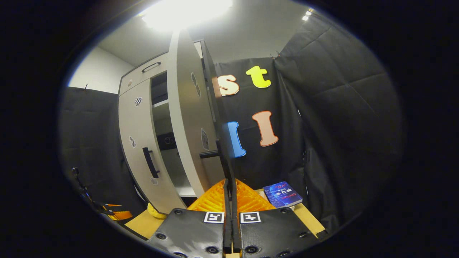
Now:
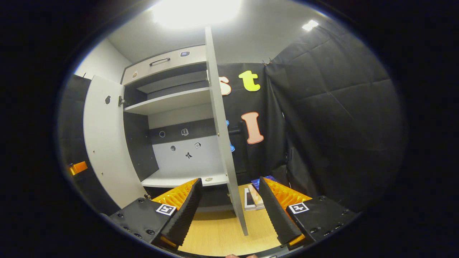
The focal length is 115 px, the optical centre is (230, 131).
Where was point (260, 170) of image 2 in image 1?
[275, 173]
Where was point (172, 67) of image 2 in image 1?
[162, 72]
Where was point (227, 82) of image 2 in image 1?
[234, 80]
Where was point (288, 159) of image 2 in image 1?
[306, 161]
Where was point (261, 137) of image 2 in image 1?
[276, 139]
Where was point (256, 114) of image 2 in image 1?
[268, 113]
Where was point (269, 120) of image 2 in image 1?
[284, 119]
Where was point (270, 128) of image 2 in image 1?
[285, 127]
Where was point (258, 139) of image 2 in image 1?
[271, 140]
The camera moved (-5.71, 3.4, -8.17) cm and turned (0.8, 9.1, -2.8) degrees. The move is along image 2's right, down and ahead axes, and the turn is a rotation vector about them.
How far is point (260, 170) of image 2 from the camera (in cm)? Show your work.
Same point in image 1: (275, 173)
Lens distortion: too large to triangulate
Depth ≈ 104.6 cm
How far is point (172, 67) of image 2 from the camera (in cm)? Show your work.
Same point in image 1: (162, 72)
Lens distortion: too large to triangulate
Depth ≈ 39.9 cm
